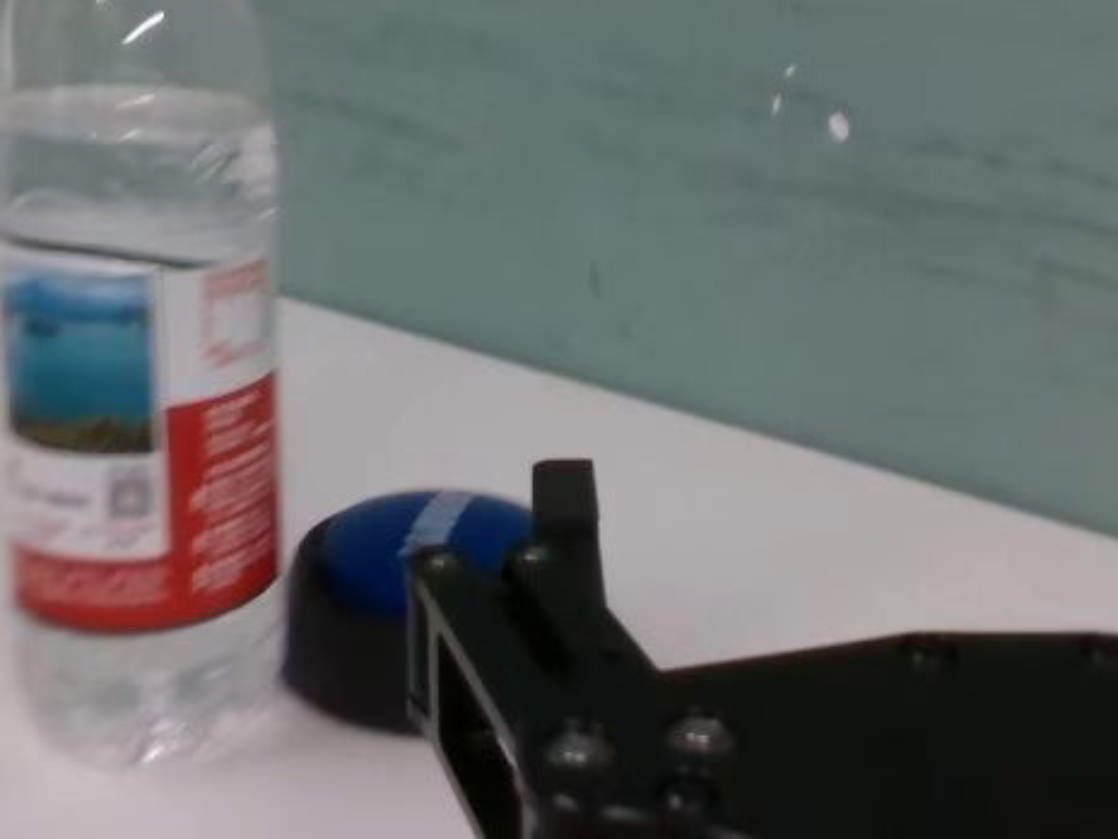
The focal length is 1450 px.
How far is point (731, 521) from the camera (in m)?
0.49
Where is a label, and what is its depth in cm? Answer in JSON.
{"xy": [140, 379], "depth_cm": 31.7}
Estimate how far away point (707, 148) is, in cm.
56.7
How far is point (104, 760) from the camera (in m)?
0.34
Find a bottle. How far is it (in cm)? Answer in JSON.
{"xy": [128, 133], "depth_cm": 30.9}
